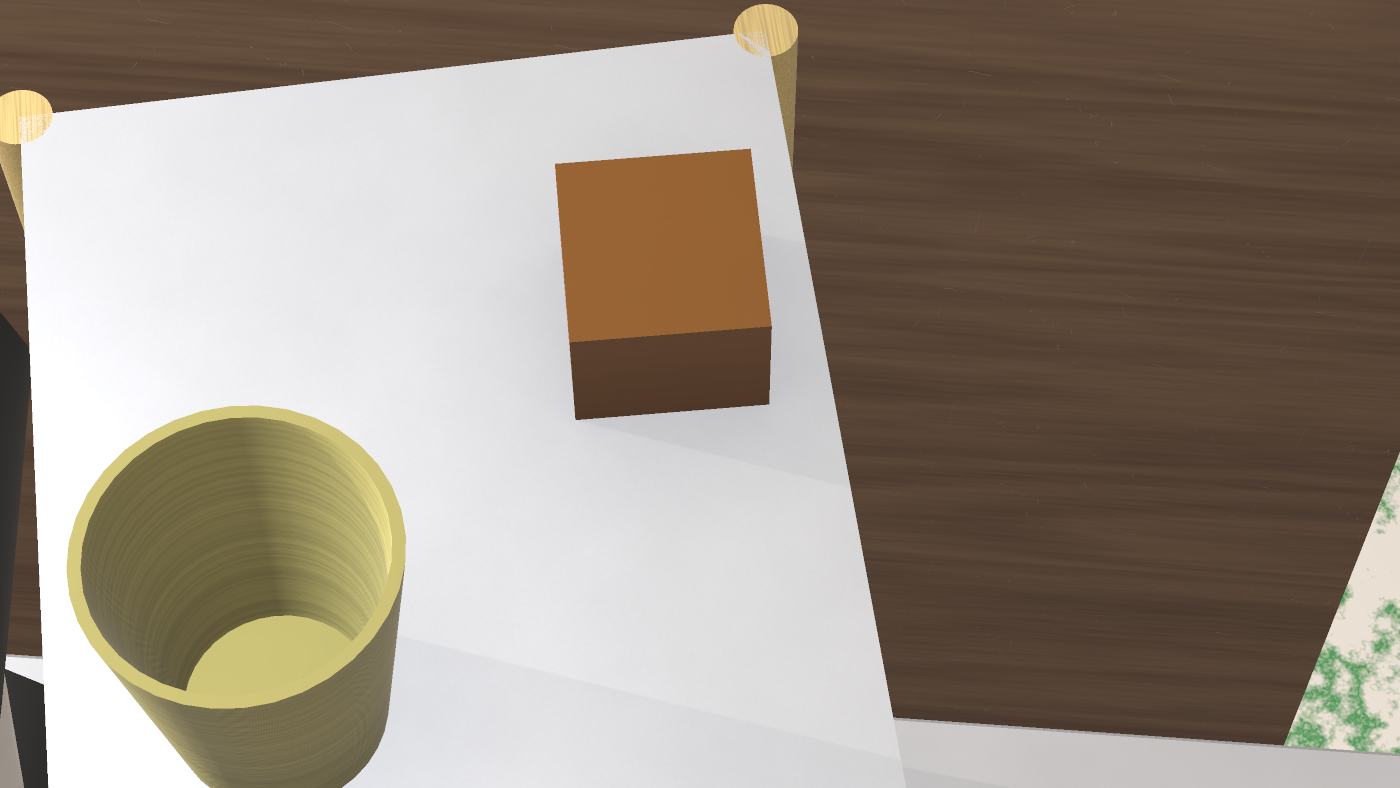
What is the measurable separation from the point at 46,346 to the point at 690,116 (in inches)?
6.95

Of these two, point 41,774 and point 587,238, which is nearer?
point 587,238

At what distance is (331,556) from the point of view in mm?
735

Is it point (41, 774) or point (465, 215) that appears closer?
point (465, 215)

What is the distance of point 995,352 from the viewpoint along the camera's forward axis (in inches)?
60.11

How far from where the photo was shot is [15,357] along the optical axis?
91.6 centimetres

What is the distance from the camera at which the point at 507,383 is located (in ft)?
2.617

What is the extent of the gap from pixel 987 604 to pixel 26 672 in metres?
0.636

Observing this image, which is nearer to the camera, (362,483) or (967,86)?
(362,483)

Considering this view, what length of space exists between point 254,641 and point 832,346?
0.798m

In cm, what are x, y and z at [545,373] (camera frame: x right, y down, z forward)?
(-3.9, -0.5, 79.9)

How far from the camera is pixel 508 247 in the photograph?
0.818m

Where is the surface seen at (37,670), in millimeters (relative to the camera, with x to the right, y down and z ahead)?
(-270, 113, 1301)

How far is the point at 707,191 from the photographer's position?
30.72 inches

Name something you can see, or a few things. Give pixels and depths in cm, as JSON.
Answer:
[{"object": "cup", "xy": [247, 593], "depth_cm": 75.2}]

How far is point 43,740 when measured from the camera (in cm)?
112.3

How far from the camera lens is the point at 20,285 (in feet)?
5.067

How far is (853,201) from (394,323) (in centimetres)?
63.6
